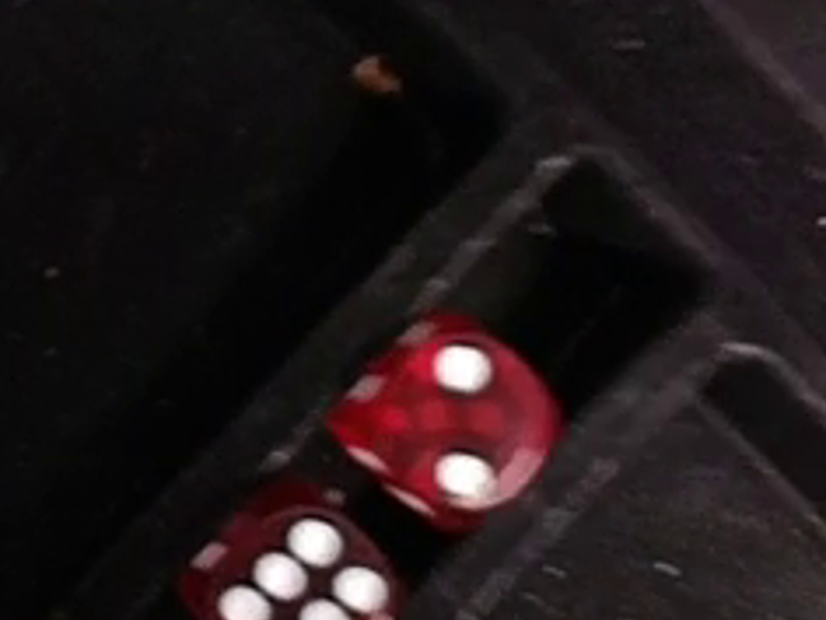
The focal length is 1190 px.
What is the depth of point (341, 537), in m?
0.102
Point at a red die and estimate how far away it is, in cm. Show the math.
Location: (449, 415)
Edge pixels: (382, 359), (528, 490)
Span in the image = sqrt((528 - 382)^2 + (490 - 359)^2) = 196 px
True span ≈ 1.8 cm
Depth = focal length * true span / span in the image = 1190 * 1.8 / 196 = 10.9 cm
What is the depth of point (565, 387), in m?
0.114
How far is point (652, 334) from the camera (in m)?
0.111
